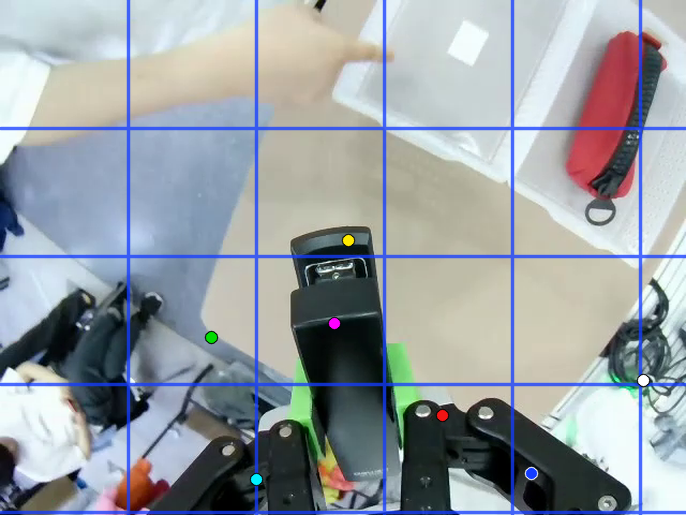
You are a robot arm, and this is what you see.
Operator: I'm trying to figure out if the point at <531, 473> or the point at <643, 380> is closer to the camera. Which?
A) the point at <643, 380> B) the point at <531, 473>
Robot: B
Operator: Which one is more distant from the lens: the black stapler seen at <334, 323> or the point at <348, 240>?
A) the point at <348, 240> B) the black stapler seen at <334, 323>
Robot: A
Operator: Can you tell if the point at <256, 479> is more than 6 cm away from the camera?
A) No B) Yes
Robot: B
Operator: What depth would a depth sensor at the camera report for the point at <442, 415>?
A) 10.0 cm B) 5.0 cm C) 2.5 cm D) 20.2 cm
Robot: A
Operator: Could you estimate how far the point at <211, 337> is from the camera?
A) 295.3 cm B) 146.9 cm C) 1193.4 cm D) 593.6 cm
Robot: B
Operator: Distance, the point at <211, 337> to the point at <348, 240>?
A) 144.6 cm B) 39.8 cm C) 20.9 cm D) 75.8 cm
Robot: A
